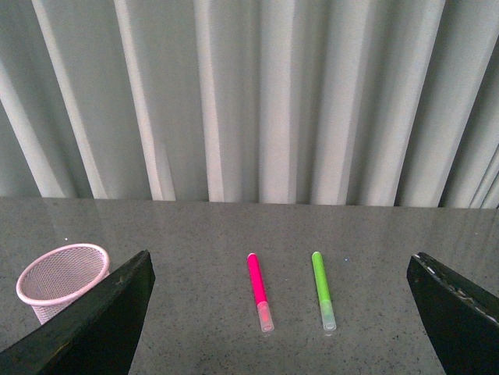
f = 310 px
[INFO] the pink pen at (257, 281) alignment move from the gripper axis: Right by 0.002 meters and down by 0.262 meters.
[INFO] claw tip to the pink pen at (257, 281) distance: 0.357 meters.
